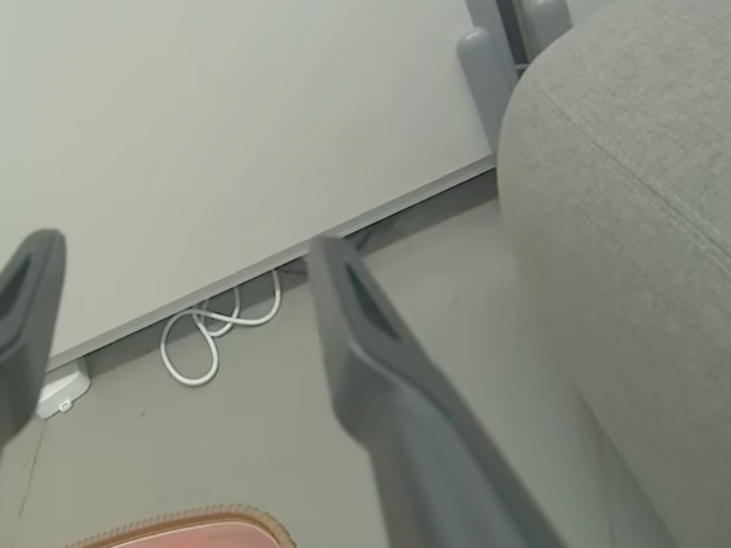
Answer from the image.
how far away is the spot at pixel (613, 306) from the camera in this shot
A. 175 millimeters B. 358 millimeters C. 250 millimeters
B
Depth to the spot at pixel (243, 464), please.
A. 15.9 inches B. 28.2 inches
B
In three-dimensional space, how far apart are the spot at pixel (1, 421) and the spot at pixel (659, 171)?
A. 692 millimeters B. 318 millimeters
B
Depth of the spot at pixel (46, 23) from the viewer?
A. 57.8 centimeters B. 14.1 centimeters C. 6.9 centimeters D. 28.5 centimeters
A
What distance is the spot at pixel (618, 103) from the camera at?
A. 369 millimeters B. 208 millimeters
A
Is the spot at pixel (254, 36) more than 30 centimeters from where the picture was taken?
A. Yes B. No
A
